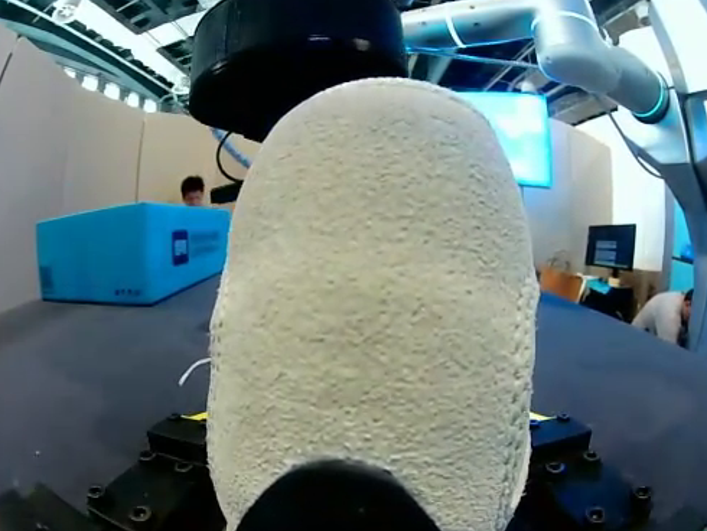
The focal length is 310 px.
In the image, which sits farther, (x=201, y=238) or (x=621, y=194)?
(x=621, y=194)

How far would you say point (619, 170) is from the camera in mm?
2091

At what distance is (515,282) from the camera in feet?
0.165

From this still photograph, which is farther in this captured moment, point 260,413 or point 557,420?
point 557,420

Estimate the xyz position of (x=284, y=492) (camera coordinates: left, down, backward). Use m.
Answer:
(0.012, 0.036, -0.038)

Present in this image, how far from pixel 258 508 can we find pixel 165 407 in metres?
0.148

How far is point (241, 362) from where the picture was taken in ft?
0.159

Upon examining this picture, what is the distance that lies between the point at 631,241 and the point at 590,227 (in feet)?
1.795

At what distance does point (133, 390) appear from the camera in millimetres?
153

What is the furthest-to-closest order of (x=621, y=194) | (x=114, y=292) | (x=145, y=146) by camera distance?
(x=621, y=194) → (x=145, y=146) → (x=114, y=292)

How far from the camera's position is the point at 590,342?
0.238m

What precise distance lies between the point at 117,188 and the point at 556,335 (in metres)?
2.570

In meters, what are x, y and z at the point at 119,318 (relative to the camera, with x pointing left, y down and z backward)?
(0.295, 0.059, -0.295)

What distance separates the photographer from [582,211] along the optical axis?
2082 mm

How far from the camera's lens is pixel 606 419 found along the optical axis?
0.117 meters

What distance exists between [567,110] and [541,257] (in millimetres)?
3000

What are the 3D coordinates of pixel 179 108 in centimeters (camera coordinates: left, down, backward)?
(348.5, -315.8, -478.6)

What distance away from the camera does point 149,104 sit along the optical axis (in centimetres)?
422.2

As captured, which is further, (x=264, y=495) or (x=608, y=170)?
(x=608, y=170)

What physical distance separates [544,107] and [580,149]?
36.42 inches

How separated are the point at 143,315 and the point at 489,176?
1.308 ft

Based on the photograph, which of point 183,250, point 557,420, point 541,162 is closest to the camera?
point 557,420

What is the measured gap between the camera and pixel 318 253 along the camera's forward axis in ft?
0.163
